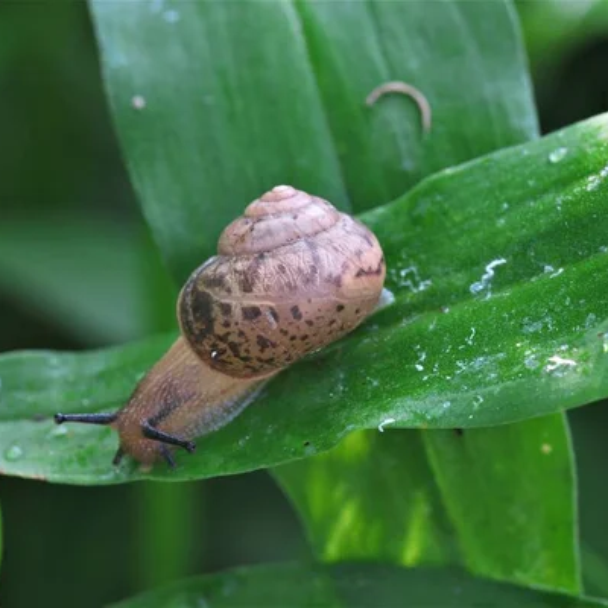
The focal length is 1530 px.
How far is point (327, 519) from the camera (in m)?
0.157
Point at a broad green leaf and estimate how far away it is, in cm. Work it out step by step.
Position in the image: (446, 499)
Edges: (285, 490), (573, 508)
Size in pixels = sqrt((573 - 285)**2 + (508 - 490)**2) = 289 px
Physical size ~ 2.8 cm
Depth = focal length * physical size / size in pixels = 1530 * 2.8 / 289 = 14.8 cm
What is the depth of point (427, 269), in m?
0.145
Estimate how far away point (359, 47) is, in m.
0.162
